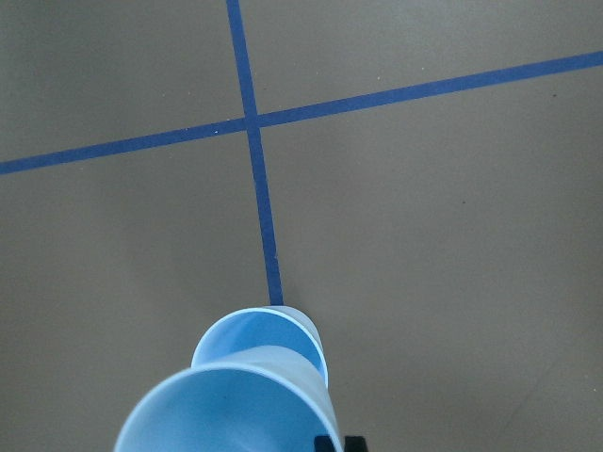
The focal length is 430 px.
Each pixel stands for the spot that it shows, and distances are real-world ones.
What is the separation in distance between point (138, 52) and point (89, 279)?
0.183 meters

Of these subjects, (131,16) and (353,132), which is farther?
(131,16)

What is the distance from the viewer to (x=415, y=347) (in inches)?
12.28

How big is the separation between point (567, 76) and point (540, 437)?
0.831 ft

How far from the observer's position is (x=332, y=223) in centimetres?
32.1

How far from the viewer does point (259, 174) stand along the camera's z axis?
0.329m

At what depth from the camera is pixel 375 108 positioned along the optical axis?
1.051 ft

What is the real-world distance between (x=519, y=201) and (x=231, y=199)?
20.9cm

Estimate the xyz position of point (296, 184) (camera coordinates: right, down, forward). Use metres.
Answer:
(-0.004, -0.030, 0.326)

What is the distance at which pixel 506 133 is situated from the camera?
309mm

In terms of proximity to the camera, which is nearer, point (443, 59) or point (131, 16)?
point (443, 59)

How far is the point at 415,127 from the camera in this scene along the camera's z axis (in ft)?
1.039

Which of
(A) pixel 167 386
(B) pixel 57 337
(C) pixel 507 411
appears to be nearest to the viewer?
(A) pixel 167 386

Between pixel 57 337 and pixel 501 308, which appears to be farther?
pixel 57 337

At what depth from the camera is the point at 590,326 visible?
299mm

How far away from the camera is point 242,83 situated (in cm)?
33.2

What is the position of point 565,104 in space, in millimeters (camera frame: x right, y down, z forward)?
(186, -85, 305)

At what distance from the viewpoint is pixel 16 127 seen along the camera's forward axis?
1.159 feet

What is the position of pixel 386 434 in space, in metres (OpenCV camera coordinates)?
(0.061, 0.151, 0.312)

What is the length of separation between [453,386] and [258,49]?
0.287 m

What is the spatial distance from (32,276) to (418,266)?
302 millimetres

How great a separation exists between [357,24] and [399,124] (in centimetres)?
8.2

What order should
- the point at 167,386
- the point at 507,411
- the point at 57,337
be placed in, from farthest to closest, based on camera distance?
the point at 57,337, the point at 507,411, the point at 167,386
